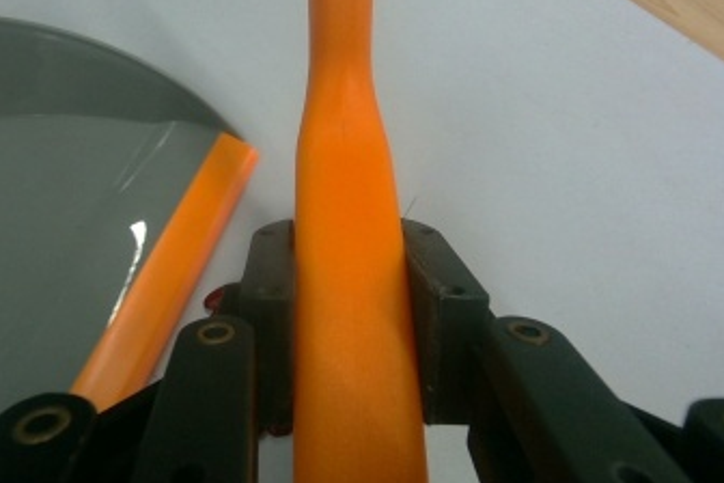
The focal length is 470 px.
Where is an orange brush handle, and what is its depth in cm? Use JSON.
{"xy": [360, 445], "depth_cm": 7.4}
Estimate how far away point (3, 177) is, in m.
0.17
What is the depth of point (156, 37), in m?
0.21
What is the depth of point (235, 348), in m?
0.07
